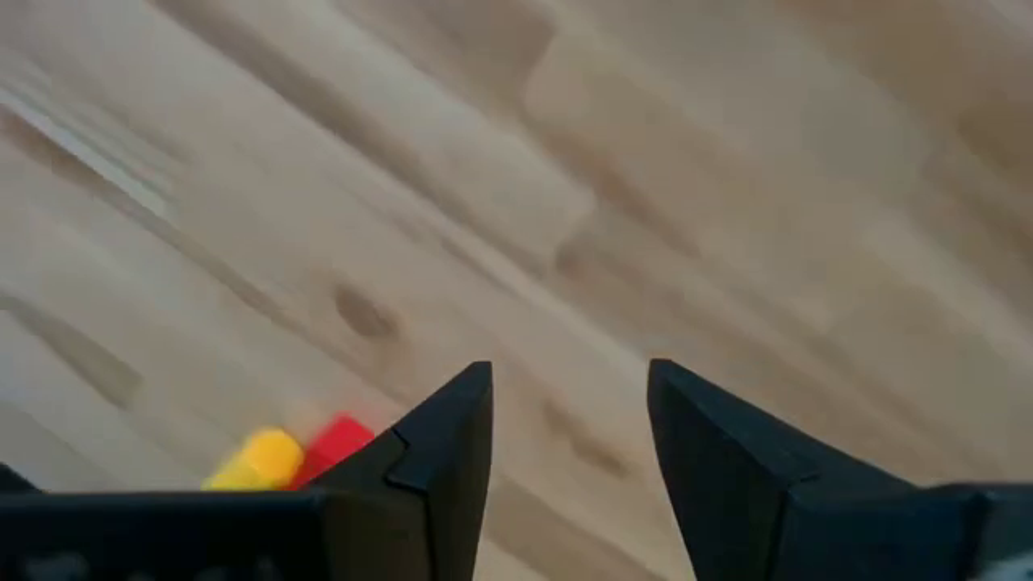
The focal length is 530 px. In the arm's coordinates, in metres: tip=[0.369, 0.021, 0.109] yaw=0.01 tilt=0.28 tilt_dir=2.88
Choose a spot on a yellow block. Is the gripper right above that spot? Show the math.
Yellow block: pixel (260, 468)
Going straight down, the gripper lands at: (626, 261)
Gap right in the image: about -0.167 m
Gap up in the image: about -0.105 m
Image right, in the arm's axes = (cos(yaw), sin(yaw)) = (cos(0.01), sin(0.01)) = (1.000, 0.010)
Image up, in the arm's axes = (-sin(yaw), cos(yaw)) = (-0.010, 1.000)
Move = gap right * image right + gap up * image up = -0.167 * (1.000, 0.010) + (-0.105) * (-0.010, 1.000) = (-0.166, -0.107) m
New position = tip + move = (0.369, 0.021) + (-0.166, -0.107) = (0.203, -0.086) m
Length of the move = sqrt((-0.166)^2 + (-0.107)^2) = 0.197 m
Lined up (within 0.02 m)? 0.197 >= 0.02, so no
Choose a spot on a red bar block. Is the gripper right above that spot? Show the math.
Red bar block: pixel (342, 438)
Going straight down, the gripper lands at: (626, 261)
Gap right in the image: about -0.131 m
Gap up in the image: about -0.093 m
Image right, in the arm's axes = (cos(yaw), sin(yaw)) = (cos(0.01), sin(0.01)) = (1.000, 0.010)
Image up, in the arm's axes = (-sin(yaw), cos(yaw)) = (-0.010, 1.000)
Move = gap right * image right + gap up * image up = -0.131 * (1.000, 0.010) + (-0.093) * (-0.010, 1.000) = (-0.130, -0.094) m
New position = tip + move = (0.369, 0.021) + (-0.130, -0.094) = (0.239, -0.073) m
Length of the move = sqrt((-0.130)^2 + (-0.094)^2) = 0.160 m
Lined up (within 0.02 m)? 0.160 >= 0.02, so no
